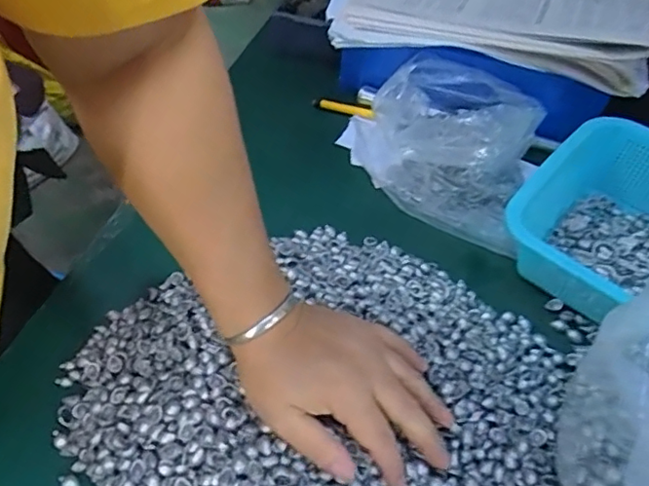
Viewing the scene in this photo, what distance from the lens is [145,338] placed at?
425 mm

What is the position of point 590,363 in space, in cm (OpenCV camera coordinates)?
(16.8, 7.7, 36.8)

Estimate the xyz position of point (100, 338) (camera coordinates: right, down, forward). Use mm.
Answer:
(-174, 74, 436)

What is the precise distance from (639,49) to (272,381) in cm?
40.7

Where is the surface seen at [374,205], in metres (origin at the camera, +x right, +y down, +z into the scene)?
(0.049, -0.036, 0.563)

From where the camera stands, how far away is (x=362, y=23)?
55.8cm

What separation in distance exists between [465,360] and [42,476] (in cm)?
30.2

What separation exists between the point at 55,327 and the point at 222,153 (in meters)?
0.239

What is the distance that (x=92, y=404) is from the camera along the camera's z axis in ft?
1.298

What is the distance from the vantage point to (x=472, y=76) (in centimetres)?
56.4

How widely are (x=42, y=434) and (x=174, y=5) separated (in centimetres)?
31.2

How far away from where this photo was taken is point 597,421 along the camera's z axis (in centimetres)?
34.4

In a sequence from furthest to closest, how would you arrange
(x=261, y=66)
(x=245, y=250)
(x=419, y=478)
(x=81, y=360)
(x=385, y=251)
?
1. (x=261, y=66)
2. (x=385, y=251)
3. (x=81, y=360)
4. (x=419, y=478)
5. (x=245, y=250)

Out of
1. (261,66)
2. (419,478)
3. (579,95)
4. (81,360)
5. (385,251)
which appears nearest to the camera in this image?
(419,478)

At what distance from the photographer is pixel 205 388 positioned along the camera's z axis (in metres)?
0.380

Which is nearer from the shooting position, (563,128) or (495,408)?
(495,408)

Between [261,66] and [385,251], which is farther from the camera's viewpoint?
[261,66]

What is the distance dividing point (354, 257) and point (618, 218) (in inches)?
9.82

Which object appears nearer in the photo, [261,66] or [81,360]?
[81,360]

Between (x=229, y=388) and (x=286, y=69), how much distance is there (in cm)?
42.0

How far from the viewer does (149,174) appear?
30.4 centimetres

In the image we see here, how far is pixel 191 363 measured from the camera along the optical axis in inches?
15.64

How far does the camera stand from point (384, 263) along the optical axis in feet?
1.568
